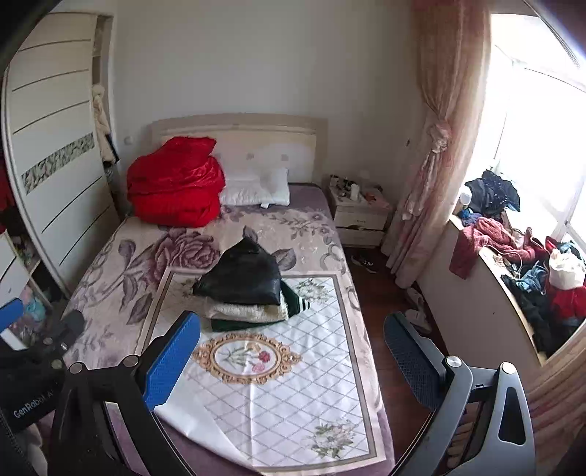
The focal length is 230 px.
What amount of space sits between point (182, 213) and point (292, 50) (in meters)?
1.529

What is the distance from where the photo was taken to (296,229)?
1507 millimetres

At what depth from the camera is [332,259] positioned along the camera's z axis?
1331 millimetres

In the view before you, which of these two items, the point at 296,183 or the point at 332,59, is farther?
the point at 296,183

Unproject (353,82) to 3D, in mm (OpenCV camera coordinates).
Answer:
(494, -1367, 1514)

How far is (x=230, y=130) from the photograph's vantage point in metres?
1.633

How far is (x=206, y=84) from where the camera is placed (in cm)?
144.0

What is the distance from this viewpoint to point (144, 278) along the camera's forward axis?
3.434 feet

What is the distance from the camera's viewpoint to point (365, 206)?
185.8cm

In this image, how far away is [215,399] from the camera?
62.9cm

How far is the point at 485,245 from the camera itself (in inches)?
39.99

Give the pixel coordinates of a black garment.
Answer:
[240, 276]

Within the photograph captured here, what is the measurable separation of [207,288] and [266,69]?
1685 mm

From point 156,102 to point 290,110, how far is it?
122.1 centimetres

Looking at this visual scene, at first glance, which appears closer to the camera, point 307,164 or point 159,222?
point 159,222

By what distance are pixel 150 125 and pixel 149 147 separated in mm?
223

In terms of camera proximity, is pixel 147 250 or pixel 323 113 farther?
pixel 323 113

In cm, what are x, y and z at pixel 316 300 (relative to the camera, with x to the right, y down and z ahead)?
(10.1, 26.2, 105.2)
